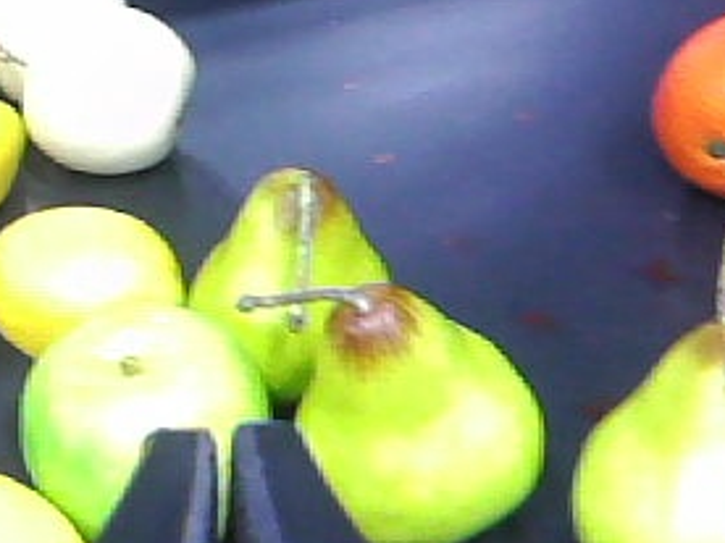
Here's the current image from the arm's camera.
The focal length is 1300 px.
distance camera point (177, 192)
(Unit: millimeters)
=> 617 mm.
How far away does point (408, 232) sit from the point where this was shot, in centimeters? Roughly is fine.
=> 58 cm.
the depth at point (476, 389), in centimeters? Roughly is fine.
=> 40 cm.
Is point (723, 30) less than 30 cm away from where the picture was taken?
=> No.
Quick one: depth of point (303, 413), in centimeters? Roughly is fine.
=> 42 cm.
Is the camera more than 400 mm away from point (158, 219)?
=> Yes.
